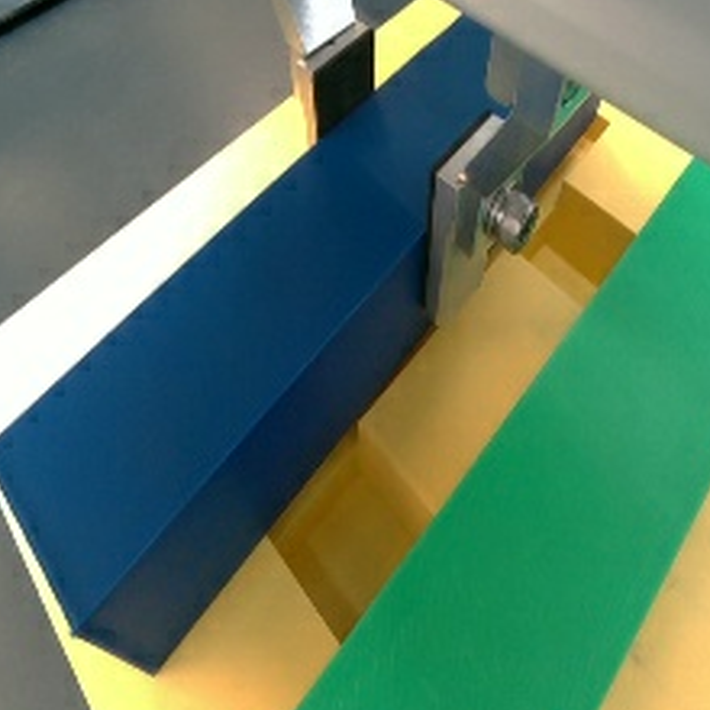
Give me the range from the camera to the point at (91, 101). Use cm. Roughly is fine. Around 29 cm.
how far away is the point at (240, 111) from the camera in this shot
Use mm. Around 283 mm.
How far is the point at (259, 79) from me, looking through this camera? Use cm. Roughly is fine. Around 29 cm.
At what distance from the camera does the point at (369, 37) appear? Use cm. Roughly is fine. Around 15 cm.
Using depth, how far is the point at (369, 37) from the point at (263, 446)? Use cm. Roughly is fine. Around 10 cm.
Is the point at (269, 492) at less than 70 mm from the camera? No.
